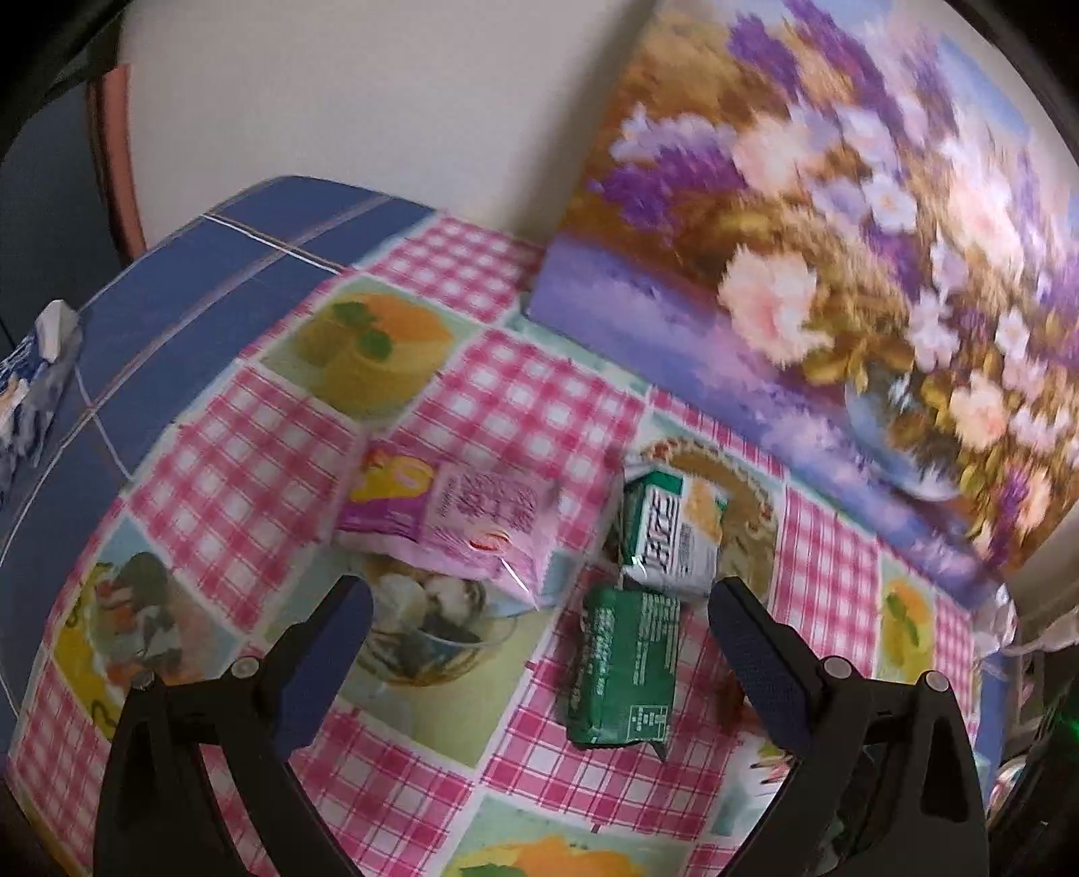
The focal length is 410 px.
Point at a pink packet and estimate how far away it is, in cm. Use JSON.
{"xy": [440, 516], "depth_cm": 16.8}
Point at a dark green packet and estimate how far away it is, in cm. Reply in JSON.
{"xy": [624, 686], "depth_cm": 15.7}
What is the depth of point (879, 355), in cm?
20.8
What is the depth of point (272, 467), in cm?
19.7
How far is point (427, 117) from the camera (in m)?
0.30
